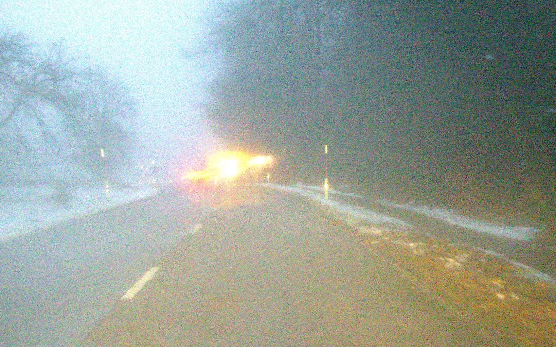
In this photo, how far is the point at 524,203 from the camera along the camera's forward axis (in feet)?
104

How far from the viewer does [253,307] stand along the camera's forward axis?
480 inches

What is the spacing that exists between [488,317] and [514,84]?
50.1 ft

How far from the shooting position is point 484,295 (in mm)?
13150

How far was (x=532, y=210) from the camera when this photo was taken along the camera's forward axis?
31.4 meters

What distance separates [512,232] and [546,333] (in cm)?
1811

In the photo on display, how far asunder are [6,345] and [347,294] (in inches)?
195

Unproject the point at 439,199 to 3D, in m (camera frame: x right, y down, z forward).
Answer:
(6.44, 1.04, 44.76)

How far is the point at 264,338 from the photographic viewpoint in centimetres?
1005

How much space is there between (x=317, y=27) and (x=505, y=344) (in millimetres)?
19169

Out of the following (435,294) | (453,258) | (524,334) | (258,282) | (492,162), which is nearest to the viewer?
(524,334)

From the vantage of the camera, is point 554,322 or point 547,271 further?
point 547,271

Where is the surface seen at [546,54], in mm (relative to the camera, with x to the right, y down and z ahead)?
(6143, -2720, 25705)

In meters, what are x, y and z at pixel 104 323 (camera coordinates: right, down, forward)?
(-1.66, 1.43, 10.73)

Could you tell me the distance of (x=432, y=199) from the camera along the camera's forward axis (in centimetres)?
4483

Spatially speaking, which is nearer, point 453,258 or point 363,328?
point 363,328

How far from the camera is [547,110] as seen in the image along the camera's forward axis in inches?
945

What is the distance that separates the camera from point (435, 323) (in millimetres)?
11116

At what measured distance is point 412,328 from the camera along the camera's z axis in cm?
1082

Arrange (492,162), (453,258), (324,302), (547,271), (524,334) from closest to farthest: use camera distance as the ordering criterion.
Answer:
(524,334) < (324,302) < (547,271) < (453,258) < (492,162)

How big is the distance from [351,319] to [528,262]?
6.88 metres

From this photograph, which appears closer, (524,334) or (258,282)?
(524,334)

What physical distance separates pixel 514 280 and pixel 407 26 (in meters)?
13.9
